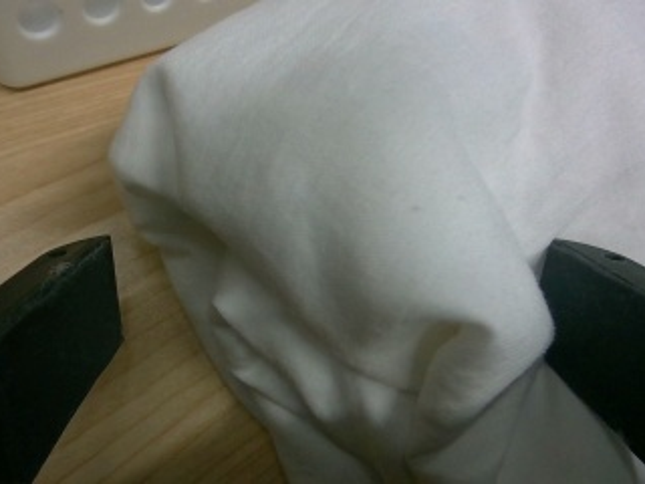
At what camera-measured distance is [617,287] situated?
7.5cm

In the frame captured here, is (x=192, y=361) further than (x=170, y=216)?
Yes

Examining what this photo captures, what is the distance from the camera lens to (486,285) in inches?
2.55

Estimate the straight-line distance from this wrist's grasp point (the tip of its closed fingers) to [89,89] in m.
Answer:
0.081

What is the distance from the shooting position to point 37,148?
105mm

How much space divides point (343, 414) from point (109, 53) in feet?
0.362

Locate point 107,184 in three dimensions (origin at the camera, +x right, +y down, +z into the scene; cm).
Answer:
(-5.5, -1.5, 10.8)

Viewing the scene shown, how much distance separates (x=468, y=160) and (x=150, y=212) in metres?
0.056

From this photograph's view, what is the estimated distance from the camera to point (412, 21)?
7.7cm

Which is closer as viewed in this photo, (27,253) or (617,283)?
(617,283)

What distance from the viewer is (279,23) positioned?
7.4 centimetres

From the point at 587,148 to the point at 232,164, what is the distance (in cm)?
7.1

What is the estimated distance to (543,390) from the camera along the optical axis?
0.088 metres

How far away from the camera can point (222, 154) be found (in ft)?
0.224

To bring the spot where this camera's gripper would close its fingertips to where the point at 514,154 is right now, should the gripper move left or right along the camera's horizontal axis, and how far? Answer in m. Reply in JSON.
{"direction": "right", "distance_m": 0.035}

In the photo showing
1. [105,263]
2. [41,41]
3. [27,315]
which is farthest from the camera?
[41,41]

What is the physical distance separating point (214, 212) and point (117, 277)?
46mm

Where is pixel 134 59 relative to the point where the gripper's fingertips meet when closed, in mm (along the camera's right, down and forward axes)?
(-56, -61, 11)

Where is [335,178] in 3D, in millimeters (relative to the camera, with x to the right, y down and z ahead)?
(2, -9, 65)

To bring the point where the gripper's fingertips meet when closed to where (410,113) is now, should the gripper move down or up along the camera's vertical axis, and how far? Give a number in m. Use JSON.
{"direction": "up", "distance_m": 0.026}

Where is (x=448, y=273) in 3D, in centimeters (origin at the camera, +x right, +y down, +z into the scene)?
(1.8, 0.4, 6.4)

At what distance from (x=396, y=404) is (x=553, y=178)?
53mm

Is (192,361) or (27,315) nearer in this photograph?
(27,315)

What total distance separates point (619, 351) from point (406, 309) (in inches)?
1.51

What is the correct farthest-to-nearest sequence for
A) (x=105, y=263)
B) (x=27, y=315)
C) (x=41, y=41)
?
1. (x=41, y=41)
2. (x=105, y=263)
3. (x=27, y=315)

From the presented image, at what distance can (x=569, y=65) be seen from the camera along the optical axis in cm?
8.9

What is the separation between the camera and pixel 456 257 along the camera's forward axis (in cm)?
6.4
